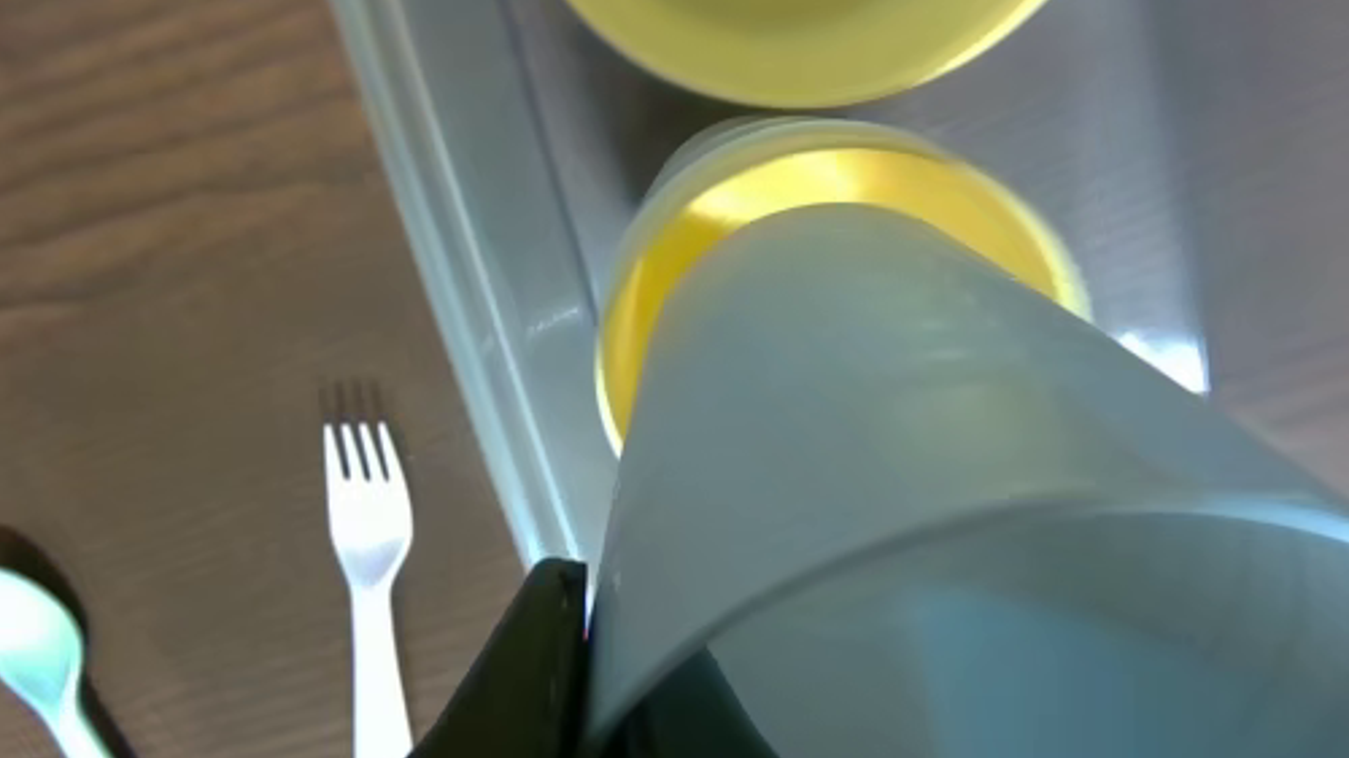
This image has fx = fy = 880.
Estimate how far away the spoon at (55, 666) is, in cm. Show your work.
True size ≈ 2.6 cm
Edges: (17, 693), (82, 649)
Size in the image = √((82 - 17)² + (693 - 649)²) = 78 px
Distance from the camera = focal length · true size / size in the image = 880 · 2.6 / 78 = 29.3 cm
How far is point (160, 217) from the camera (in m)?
0.25
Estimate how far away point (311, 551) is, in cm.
27.8
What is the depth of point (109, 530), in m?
0.28
